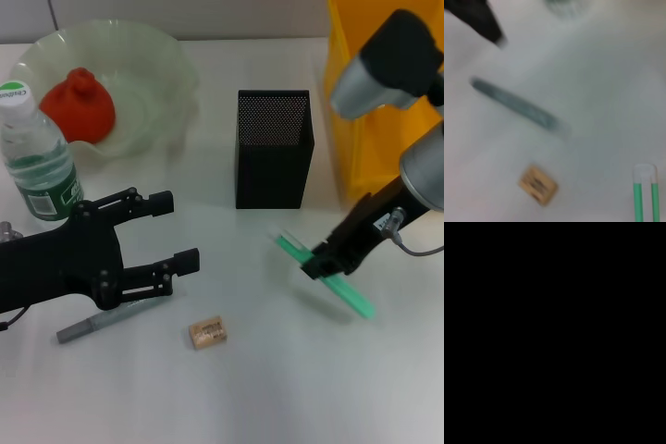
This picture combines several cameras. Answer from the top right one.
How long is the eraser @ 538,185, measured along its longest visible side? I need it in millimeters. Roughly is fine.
35

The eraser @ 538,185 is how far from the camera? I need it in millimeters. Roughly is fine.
253

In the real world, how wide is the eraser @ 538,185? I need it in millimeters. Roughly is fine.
22

